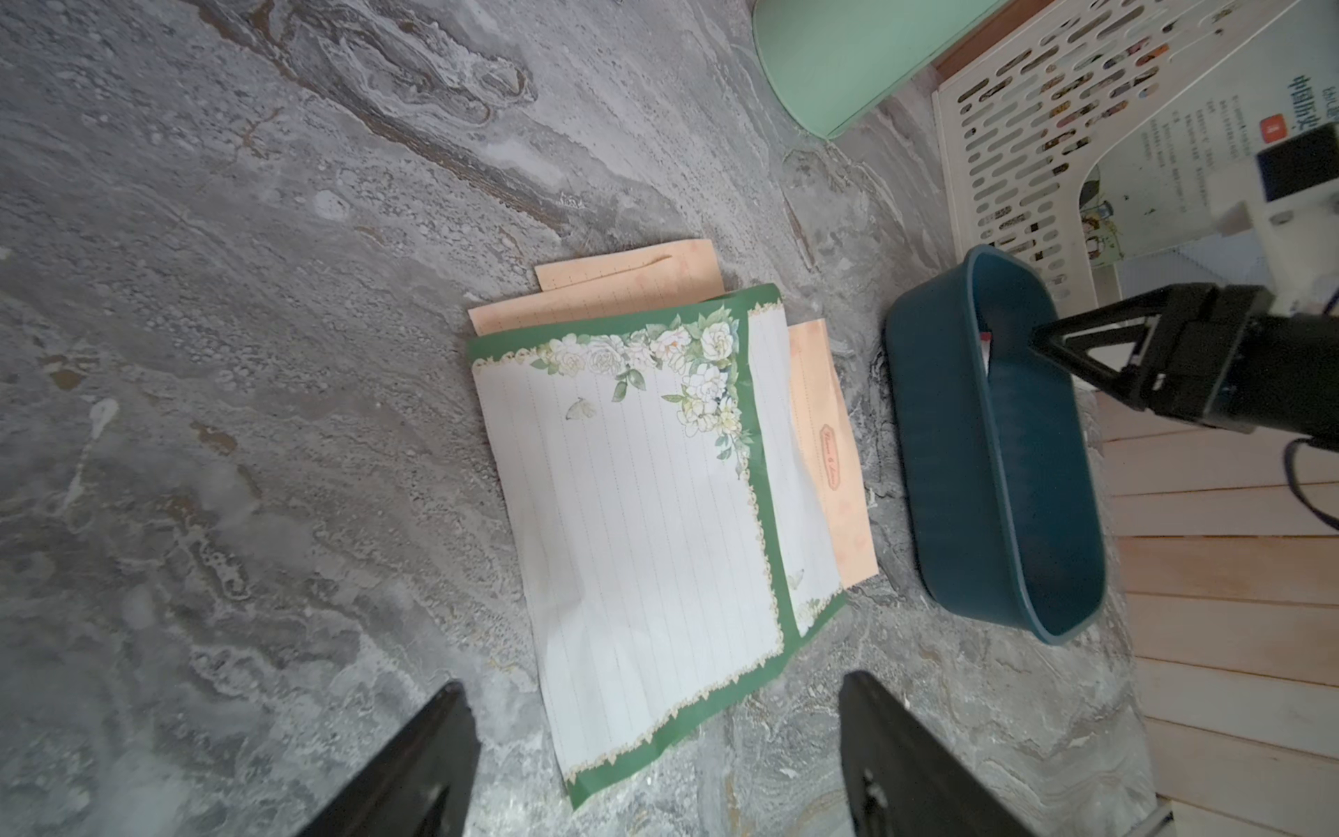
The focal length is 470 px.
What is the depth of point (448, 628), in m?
0.16
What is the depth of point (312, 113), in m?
0.17
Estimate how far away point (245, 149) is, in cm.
15.4
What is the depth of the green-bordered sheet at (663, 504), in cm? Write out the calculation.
Physical size: about 16.6 cm
Opposite edges: (623, 316), (708, 716)
Apparent size = sqrt((708 - 623)^2 + (716 - 316)^2) = 409 px
Depth = focal length * physical size / apparent size = 470 * 16.6 / 409 = 19.1 cm
